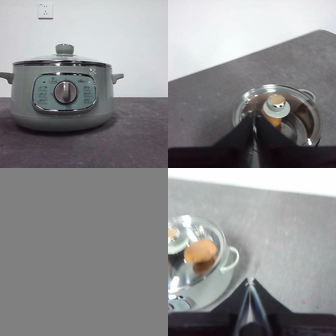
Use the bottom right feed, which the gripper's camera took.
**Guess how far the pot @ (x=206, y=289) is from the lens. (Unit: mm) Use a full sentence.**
Seen from the camera, the pot @ (x=206, y=289) lies at a depth of 374 mm.

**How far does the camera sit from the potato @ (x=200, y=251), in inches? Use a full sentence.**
The estimated depth of the potato @ (x=200, y=251) from the camera is 17.3 in.

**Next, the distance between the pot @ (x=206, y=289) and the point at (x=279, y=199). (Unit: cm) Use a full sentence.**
The Euclidean distance from the pot @ (x=206, y=289) to the point at (x=279, y=199) measures 52.8 cm.

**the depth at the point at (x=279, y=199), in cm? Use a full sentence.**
The estimated depth of the point at (x=279, y=199) from the camera is 71.7 cm.

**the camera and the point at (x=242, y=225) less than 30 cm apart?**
no

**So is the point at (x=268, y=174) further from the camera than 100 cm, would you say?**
no

